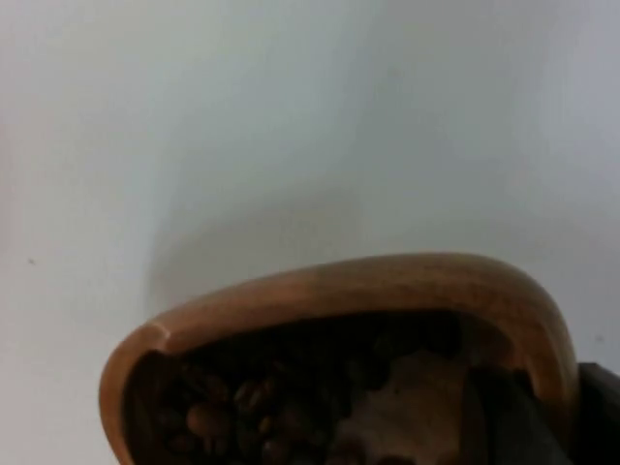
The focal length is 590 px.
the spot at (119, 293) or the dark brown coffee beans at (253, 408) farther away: spot at (119, 293)
